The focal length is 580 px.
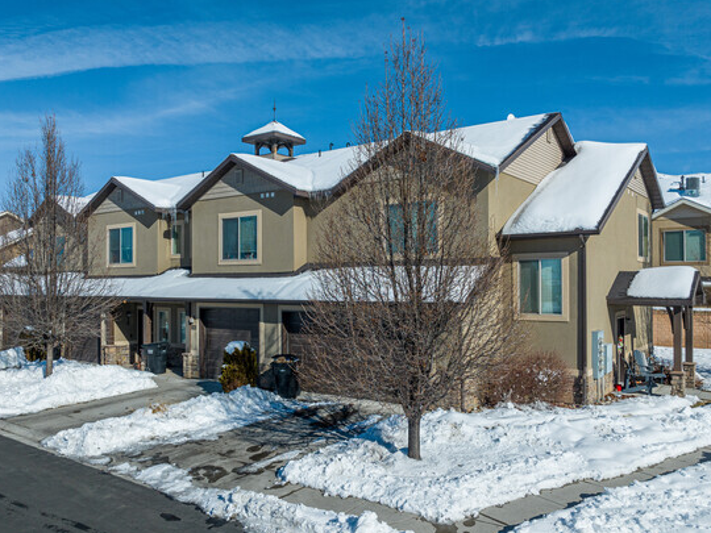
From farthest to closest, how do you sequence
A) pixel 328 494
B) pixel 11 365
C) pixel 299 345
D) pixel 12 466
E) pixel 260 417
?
pixel 11 365, pixel 299 345, pixel 260 417, pixel 12 466, pixel 328 494

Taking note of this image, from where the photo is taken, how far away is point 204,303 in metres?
19.2

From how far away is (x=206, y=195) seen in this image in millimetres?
20071

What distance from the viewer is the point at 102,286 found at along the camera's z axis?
19.2 meters

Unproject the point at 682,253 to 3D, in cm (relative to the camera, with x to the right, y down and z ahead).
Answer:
(1485, -60, 2671)

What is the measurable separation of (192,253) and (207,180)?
270 cm

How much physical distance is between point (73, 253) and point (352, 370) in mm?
11981

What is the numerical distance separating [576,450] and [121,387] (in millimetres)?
12578

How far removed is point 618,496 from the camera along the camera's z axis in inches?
324

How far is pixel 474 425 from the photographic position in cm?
1147

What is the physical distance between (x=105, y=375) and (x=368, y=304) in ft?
38.4

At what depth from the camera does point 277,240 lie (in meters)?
18.3

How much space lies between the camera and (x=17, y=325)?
17.3 m

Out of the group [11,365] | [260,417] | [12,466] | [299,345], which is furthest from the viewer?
[11,365]

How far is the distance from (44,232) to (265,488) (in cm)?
1239

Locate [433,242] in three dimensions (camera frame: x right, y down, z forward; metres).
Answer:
(1.27, -0.39, 9.42)

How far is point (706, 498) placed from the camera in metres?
8.26

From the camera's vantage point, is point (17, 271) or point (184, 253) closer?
point (17, 271)

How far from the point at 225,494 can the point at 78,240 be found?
1256cm

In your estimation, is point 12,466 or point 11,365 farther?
point 11,365

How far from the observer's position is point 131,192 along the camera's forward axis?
2205 cm

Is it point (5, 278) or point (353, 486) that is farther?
point (5, 278)

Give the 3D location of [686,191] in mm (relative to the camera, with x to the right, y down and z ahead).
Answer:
(18028, -4093, 32038)
